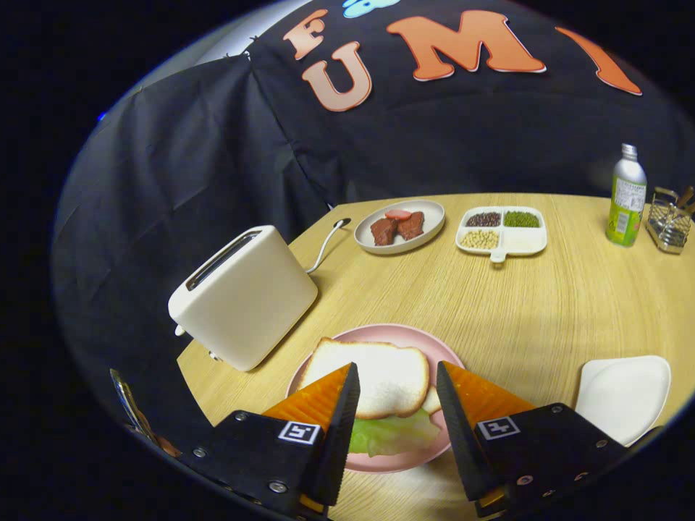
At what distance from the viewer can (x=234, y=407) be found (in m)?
0.274

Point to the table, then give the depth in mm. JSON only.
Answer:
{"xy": [541, 304], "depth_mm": 217}

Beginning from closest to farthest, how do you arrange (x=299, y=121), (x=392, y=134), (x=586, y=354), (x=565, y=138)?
1. (x=586, y=354)
2. (x=565, y=138)
3. (x=392, y=134)
4. (x=299, y=121)

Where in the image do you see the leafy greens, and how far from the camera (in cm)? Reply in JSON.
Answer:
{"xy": [393, 437], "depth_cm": 15.1}

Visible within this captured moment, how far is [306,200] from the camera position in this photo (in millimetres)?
1132

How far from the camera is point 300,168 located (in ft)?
3.537

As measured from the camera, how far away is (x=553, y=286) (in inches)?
8.87

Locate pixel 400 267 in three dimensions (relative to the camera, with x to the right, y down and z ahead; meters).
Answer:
(0.092, 0.014, 0.405)

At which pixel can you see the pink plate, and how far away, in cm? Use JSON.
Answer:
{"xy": [425, 342], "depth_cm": 23.0}

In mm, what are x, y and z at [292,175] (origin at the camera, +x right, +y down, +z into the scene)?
(-280, -466, 1068)

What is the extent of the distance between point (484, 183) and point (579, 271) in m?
0.502

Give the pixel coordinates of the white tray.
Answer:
[624, 396]

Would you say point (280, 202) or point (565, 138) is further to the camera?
point (280, 202)

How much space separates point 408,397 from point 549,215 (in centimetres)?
45.9

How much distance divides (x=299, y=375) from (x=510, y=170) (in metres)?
0.739

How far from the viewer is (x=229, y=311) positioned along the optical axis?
0.956 ft

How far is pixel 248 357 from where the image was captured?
31.5 cm

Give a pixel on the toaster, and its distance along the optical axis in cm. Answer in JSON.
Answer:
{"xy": [244, 297], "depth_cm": 30.7}

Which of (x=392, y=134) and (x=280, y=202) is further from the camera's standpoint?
(x=280, y=202)

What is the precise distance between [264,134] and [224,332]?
3.506 ft

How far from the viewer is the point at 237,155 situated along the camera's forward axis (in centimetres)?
93.0

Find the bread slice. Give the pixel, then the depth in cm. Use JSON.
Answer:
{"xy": [373, 376], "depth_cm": 20.5}

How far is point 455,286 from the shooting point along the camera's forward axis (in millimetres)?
314
